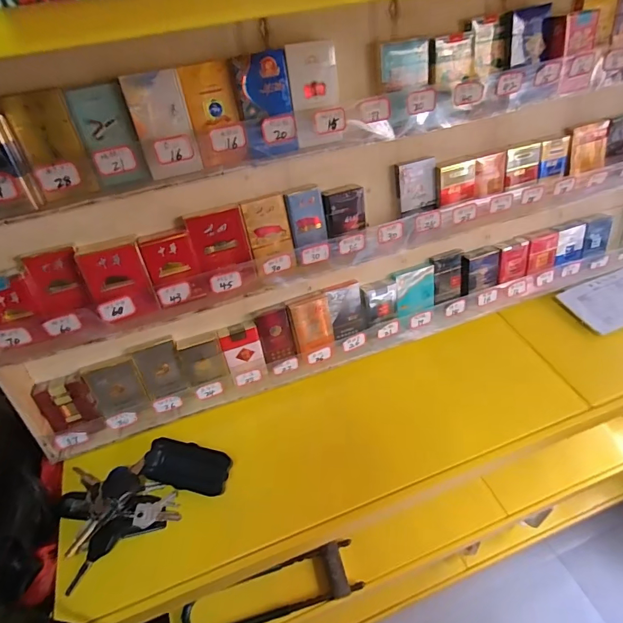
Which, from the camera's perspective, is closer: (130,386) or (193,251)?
(193,251)

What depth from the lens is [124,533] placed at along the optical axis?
475mm

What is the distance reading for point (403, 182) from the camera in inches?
22.28

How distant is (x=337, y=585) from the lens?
79.7cm

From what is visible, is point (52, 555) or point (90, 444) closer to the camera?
point (52, 555)

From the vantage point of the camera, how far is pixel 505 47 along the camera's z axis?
1.691 ft

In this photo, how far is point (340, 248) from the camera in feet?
1.74

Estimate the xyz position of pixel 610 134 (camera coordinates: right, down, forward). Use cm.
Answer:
(47.6, -28.2, 65.6)

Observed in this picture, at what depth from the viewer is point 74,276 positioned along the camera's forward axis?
457 millimetres

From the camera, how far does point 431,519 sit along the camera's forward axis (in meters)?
0.86

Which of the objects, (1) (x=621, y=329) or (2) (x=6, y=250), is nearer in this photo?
(2) (x=6, y=250)

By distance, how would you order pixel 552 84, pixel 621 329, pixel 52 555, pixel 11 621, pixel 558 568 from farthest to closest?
pixel 558 568 → pixel 621 329 → pixel 552 84 → pixel 52 555 → pixel 11 621

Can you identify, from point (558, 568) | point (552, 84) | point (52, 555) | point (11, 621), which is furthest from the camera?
point (558, 568)

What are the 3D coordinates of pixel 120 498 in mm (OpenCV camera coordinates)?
(-222, 217, 479)

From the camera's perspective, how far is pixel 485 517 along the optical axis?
893 millimetres

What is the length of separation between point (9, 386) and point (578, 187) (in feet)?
2.67

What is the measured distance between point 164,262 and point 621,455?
3.509 feet

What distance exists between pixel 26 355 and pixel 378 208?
1.537 feet

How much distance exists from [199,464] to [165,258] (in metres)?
0.26

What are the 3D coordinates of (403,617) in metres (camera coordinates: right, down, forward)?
(0.299, 0.996, 1.341)

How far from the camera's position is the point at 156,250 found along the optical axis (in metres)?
0.48

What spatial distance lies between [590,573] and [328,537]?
3.519ft

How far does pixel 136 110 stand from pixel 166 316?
0.23 metres
